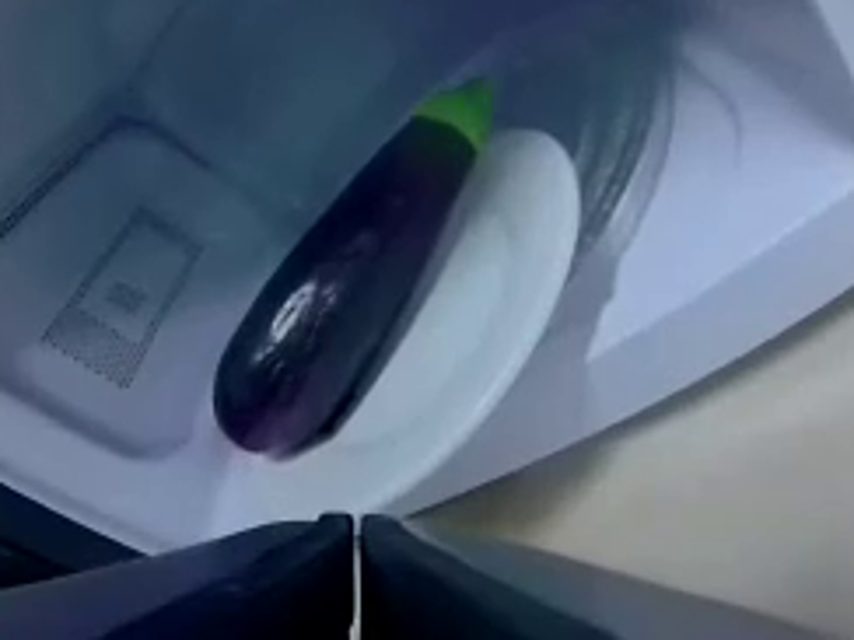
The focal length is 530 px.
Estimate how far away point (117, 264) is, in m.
0.320
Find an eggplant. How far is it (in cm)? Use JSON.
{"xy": [320, 333], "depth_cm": 15.8}
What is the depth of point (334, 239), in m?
0.160
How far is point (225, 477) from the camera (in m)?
0.265
